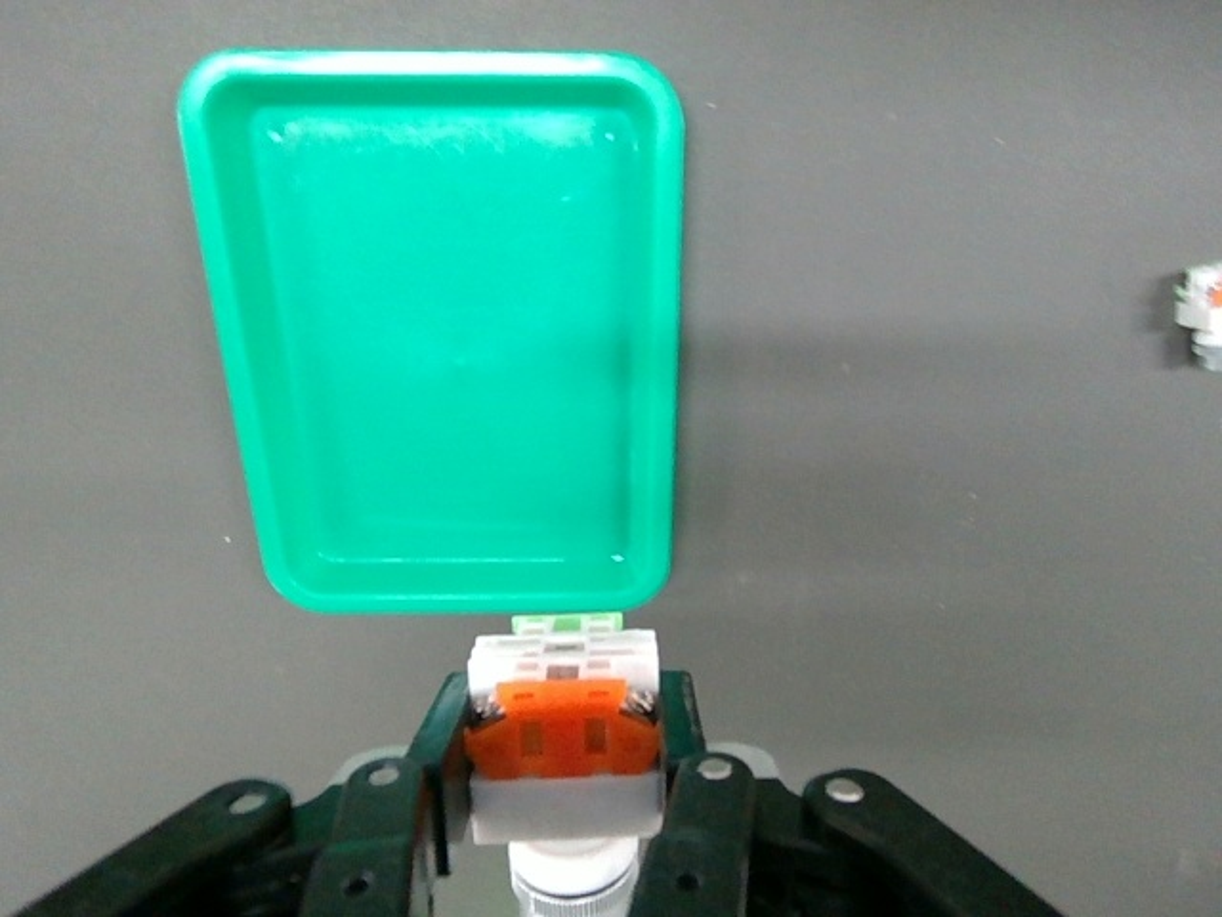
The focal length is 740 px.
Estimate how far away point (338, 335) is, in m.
0.451
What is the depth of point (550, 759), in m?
0.137
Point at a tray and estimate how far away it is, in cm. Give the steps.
Position in the image: (440, 234)
Opposite edges: (431, 54), (431, 610)
Size in the image = 610 - 54 = 556 px
Physical size ≈ 33.0 cm
Depth = focal length * physical size / size in the image = 740 * 33.0 / 556 = 43.9 cm
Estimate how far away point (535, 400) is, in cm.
46.9
